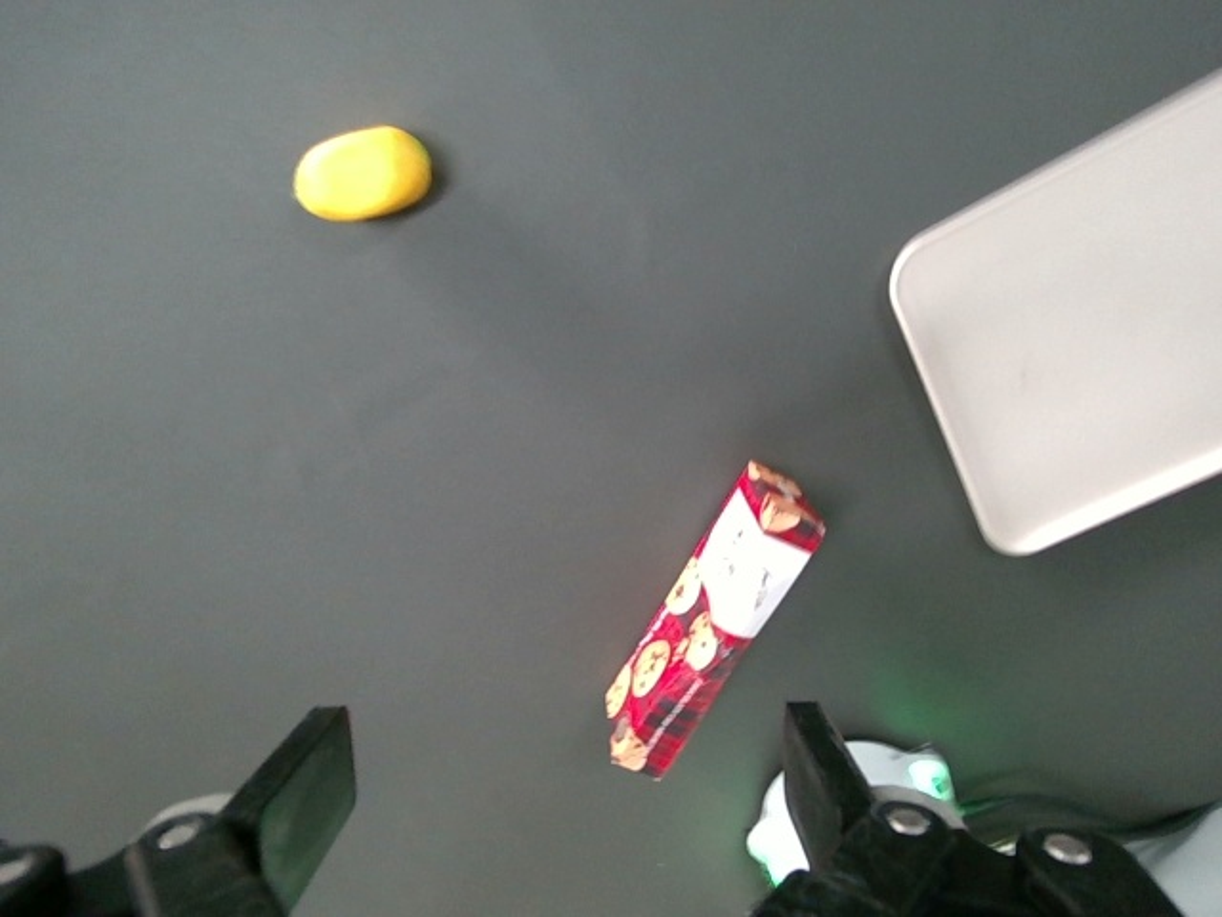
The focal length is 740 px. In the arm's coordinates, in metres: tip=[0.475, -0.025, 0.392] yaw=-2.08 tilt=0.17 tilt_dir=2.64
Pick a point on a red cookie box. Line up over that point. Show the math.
Red cookie box: at (753, 553)
Where the gripper would land: (594, 362)
Offset right in the image ≈ 0.105 m
Offset up in the image ≈ -0.116 m
Image right, in the arm's axes = (cos(yaw), sin(yaw)) = (cos(-2.08), sin(-2.08)) = (-0.487, -0.873)
Image up, in the arm's axes = (-sin(yaw), cos(yaw)) = (0.873, -0.487)
Move = offset right × image right + offset up × image up = 0.105 × (-0.487, -0.873) + (-0.116) × (0.873, -0.487) = (-0.152, -0.035) m
Target = tip + move = (0.475, -0.025) + (-0.152, -0.035) = (0.323, -0.060) m
Length of the move = √((-0.152)² + (-0.035)²) = 0.156 m
Lined up before moving (within 0.02 m)? 0.156 ≥ 0.02, so no
